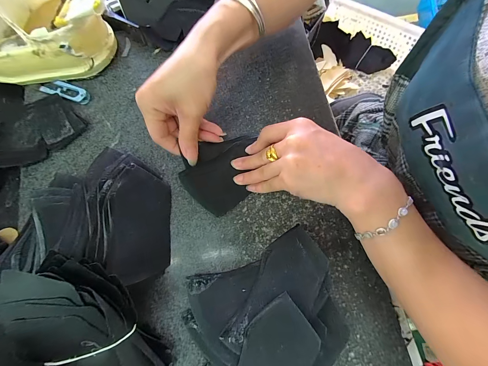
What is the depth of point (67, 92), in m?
0.320
